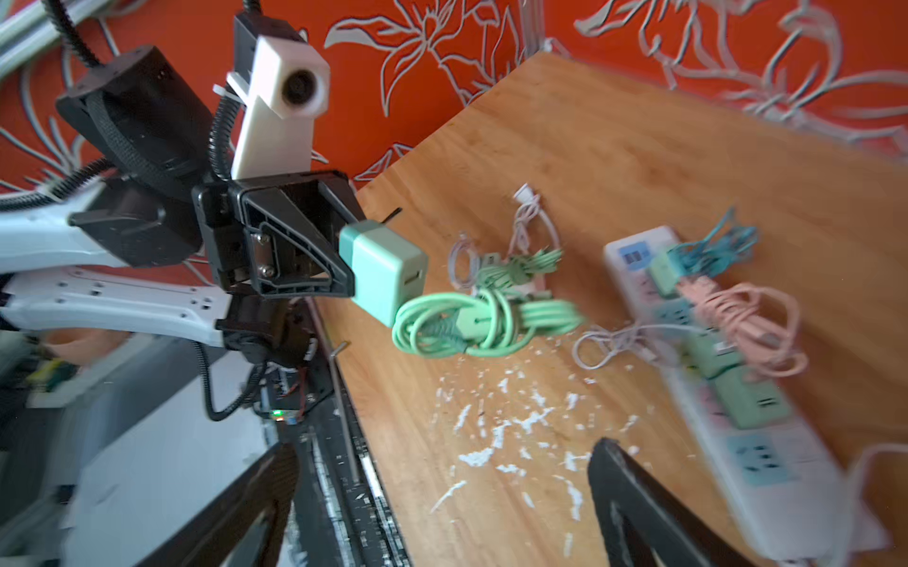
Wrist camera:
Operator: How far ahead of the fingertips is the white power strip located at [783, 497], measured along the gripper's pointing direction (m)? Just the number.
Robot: 0.088
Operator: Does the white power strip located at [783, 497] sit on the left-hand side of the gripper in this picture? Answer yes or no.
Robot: no
